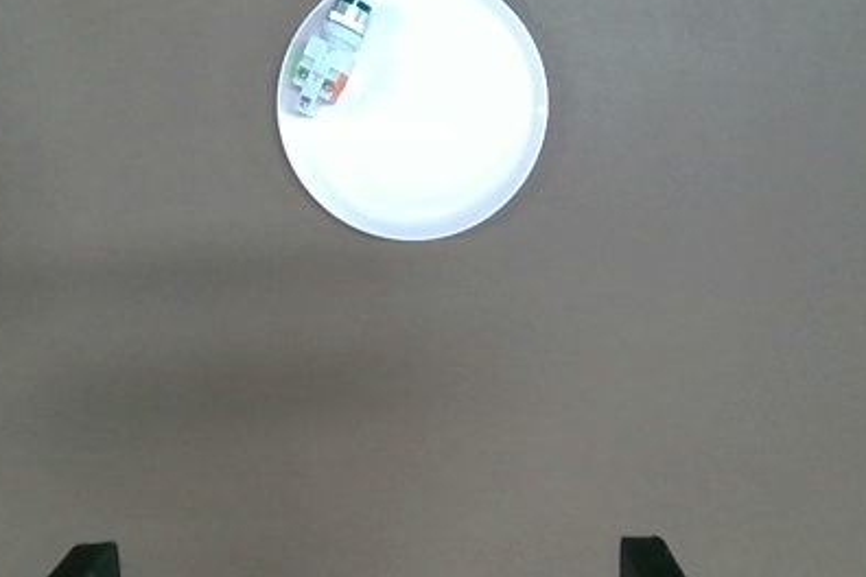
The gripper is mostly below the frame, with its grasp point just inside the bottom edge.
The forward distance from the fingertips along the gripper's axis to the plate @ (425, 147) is 17 inches.
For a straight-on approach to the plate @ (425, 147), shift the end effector 1 inch to the right and 3 inches up.
